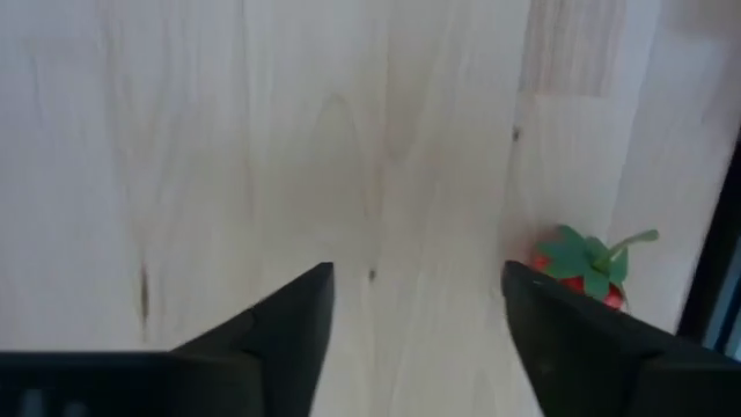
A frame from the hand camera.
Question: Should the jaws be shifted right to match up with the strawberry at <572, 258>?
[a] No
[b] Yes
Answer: b

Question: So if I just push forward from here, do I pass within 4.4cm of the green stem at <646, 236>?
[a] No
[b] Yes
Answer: a

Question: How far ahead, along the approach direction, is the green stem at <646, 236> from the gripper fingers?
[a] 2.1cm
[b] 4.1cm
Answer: b

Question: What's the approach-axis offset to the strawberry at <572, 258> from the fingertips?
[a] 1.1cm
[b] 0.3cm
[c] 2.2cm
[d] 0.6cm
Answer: c

